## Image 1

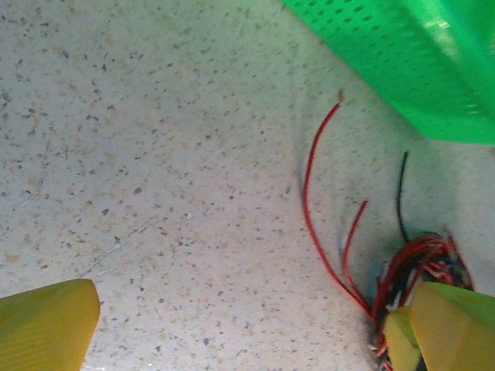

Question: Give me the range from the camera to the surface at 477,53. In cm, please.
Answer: 14.1 cm

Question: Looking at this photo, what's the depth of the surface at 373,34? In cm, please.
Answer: 17.3 cm

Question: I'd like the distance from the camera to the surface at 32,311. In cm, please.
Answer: 7.1 cm

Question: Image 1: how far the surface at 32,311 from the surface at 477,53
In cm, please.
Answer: 19.0 cm

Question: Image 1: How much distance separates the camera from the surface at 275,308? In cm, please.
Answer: 20.6 cm

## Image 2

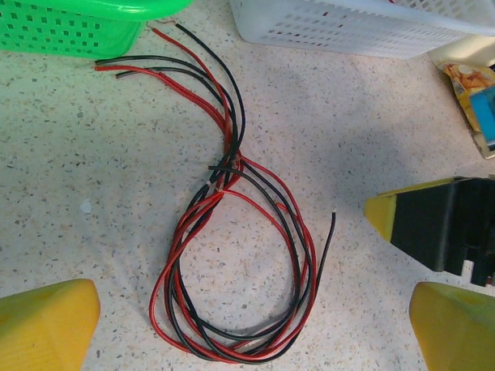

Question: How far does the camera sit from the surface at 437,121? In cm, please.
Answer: 44.3 cm

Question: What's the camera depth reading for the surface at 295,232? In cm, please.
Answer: 28.6 cm

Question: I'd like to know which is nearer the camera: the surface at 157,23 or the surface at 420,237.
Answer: the surface at 420,237

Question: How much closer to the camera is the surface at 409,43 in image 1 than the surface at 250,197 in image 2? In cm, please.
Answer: 11.5 cm

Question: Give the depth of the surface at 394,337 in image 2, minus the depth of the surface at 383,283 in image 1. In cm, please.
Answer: 6.5 cm

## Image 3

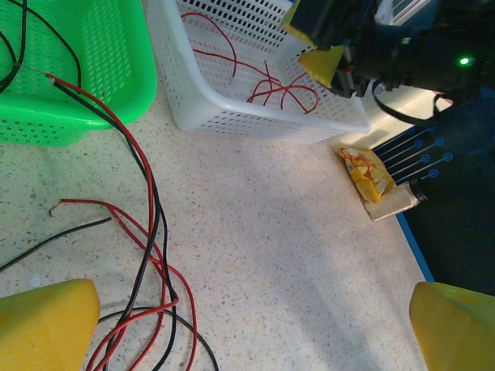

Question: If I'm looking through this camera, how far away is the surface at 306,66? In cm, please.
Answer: 41.8 cm

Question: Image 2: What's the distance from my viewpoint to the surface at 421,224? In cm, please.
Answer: 20.8 cm

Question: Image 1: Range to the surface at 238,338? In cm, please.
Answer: 19.4 cm

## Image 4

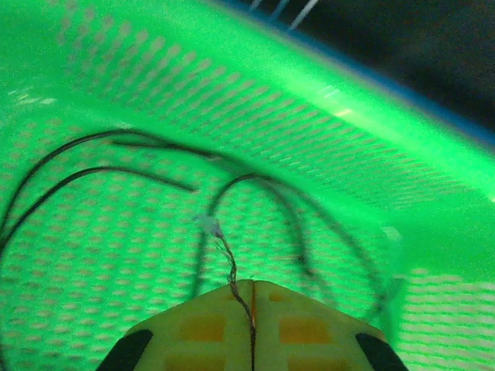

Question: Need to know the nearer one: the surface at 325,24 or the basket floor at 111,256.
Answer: the basket floor at 111,256

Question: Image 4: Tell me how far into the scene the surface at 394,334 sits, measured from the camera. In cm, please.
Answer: 24.6 cm

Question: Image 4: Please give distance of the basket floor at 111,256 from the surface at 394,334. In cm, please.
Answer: 21.8 cm

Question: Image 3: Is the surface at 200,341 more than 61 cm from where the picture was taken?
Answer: no

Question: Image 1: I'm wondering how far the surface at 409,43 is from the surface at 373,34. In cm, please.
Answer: 2.1 cm

